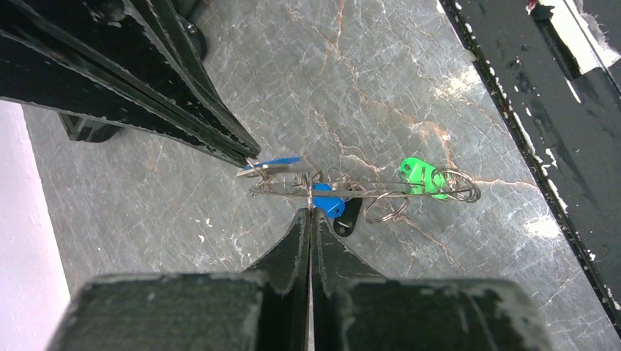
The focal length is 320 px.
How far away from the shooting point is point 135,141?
454 mm

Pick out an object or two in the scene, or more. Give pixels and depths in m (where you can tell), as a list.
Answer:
- black-tagged key (343,223): 0.300 m
- keyring (366,189)

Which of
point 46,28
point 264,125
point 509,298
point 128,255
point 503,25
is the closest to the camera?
point 509,298

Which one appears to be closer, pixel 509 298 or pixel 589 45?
pixel 509 298

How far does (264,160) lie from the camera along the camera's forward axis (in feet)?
1.152

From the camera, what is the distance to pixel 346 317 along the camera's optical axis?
0.032 meters

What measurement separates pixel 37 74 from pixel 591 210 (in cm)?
30.5

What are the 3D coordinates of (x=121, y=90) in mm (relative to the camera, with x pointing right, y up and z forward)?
(-57, 25, 92)

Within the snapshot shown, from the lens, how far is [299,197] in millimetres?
331

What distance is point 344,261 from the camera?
8.8cm

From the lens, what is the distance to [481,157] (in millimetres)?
254

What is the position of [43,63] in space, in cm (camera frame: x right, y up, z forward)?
(-6.6, 2.8, 7.7)

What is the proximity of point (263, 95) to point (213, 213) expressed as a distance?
6.12 inches

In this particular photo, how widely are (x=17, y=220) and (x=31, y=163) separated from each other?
11.3cm

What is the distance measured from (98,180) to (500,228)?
1.812 ft

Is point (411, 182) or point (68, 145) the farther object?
point (68, 145)

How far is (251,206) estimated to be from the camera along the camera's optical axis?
361mm

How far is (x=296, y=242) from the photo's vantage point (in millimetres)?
104
